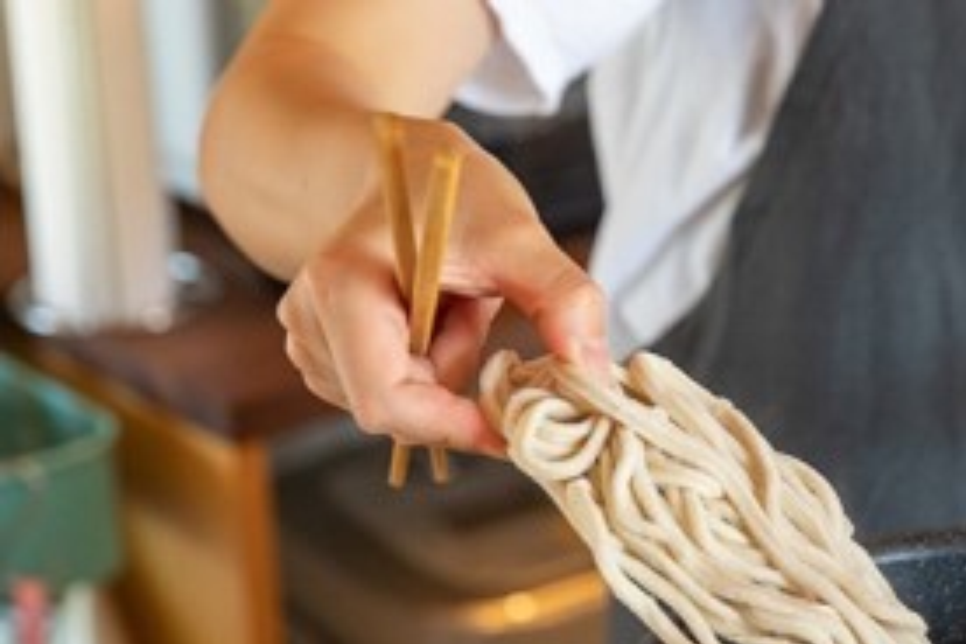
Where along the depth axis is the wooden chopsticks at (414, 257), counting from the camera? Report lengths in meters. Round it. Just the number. 1.3
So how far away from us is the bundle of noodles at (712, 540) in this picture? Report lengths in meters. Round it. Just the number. 1.3
